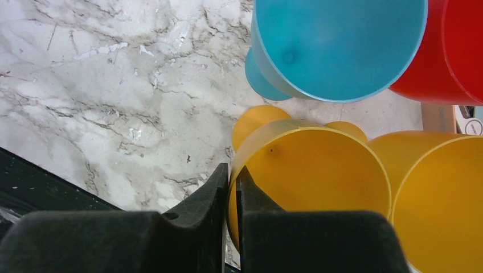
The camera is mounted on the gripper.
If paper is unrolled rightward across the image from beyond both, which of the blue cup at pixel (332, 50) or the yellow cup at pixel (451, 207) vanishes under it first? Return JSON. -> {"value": "the blue cup"}
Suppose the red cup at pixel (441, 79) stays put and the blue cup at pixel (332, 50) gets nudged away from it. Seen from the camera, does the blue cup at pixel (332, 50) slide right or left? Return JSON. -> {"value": "left"}
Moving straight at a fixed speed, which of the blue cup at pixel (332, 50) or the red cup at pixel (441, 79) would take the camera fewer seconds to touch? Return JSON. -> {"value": "the red cup"}
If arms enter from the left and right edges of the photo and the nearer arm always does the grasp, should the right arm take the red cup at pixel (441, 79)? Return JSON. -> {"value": "yes"}
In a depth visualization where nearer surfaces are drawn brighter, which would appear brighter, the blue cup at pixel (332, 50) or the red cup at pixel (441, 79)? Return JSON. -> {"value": "the red cup"}
